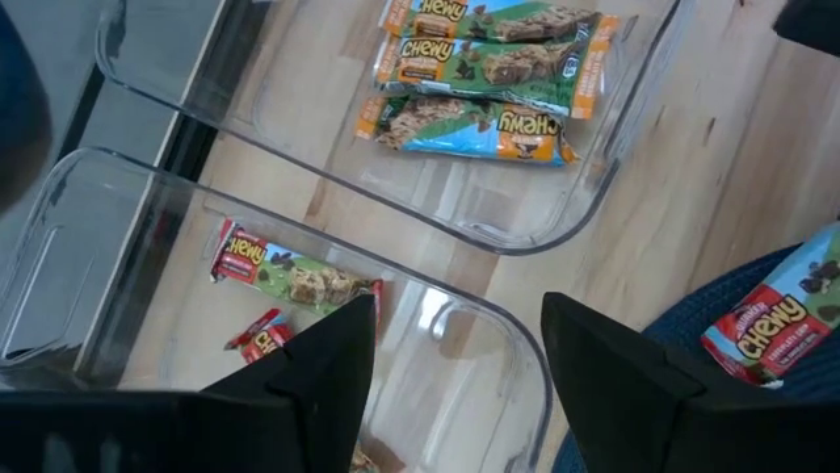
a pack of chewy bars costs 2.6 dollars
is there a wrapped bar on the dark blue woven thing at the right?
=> yes, there is
Please estimate the fingertips' distance from the bins located at (x=525, y=230). (Unit: centimeters)
=> 15.3 cm, roughly.
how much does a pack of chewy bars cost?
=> a pack costs 2.6 dollars.
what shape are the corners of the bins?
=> the corners of the bins are rounded.
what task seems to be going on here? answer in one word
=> sorting
